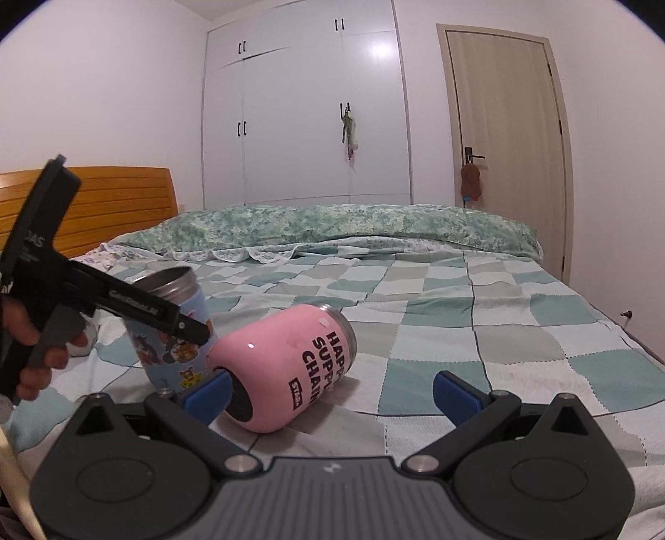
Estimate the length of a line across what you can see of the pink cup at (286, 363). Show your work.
Real size ≈ 7.9 cm
Edge pixels: (264, 317), (307, 408)
Size in the image = √((307 - 264)² + (408 - 317)²) = 101 px
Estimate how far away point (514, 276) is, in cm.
56.8
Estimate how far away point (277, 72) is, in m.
1.958
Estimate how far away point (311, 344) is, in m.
0.232
